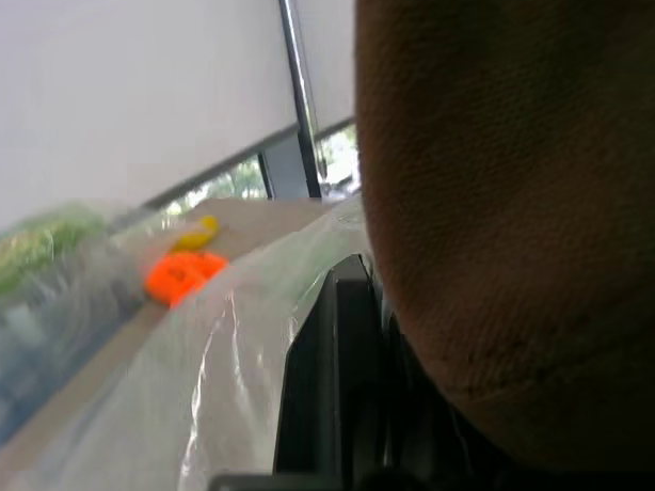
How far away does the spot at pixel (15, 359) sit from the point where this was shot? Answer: 31.7 cm
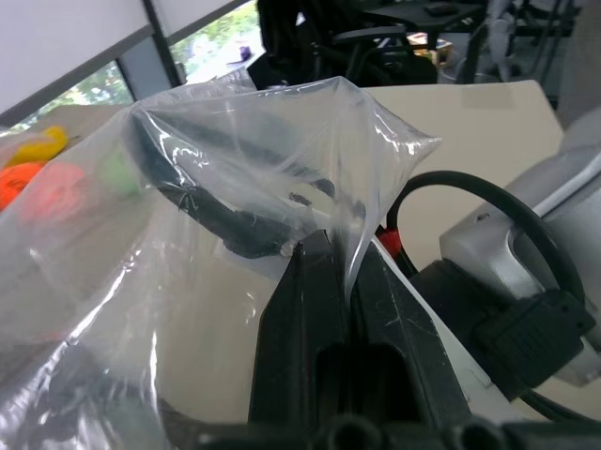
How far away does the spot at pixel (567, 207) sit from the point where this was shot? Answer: 13.6 cm
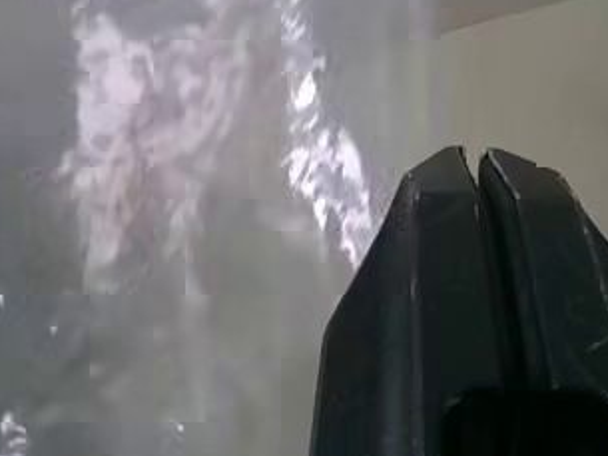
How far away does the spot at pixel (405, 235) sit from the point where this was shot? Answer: 7.4 cm
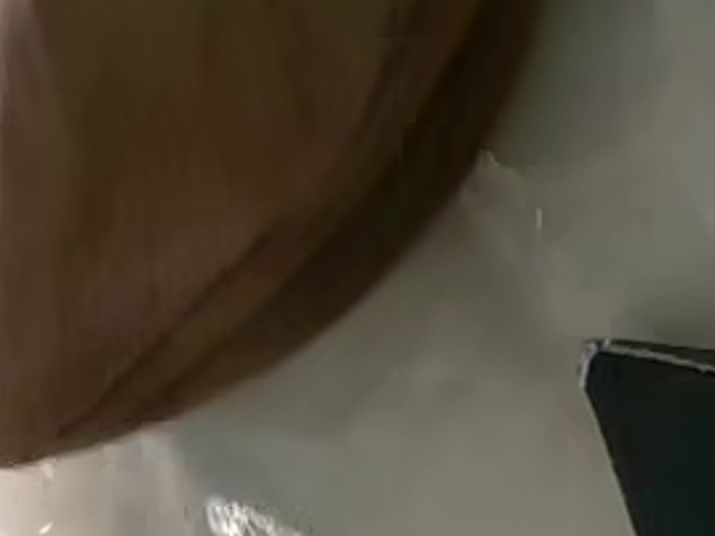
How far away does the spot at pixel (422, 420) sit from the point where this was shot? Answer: 12.9 cm
